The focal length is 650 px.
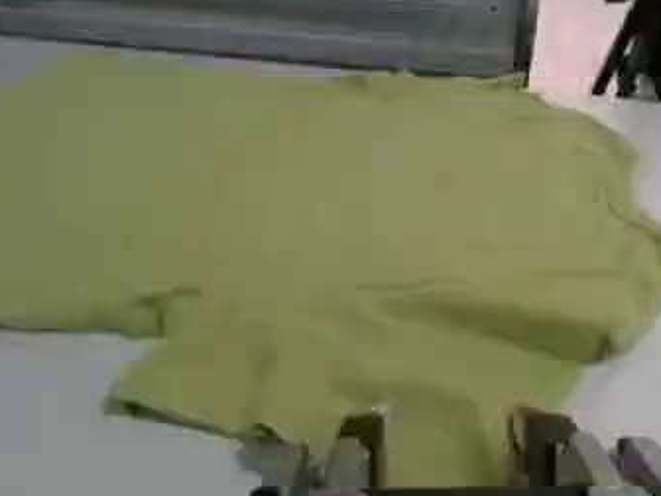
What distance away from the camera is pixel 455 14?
1070 millimetres

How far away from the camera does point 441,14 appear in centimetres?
107.3

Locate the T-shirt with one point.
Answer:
(298, 235)

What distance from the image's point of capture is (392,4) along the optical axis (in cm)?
113.8

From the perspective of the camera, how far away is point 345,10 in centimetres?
111.8

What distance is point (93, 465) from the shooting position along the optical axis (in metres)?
0.201
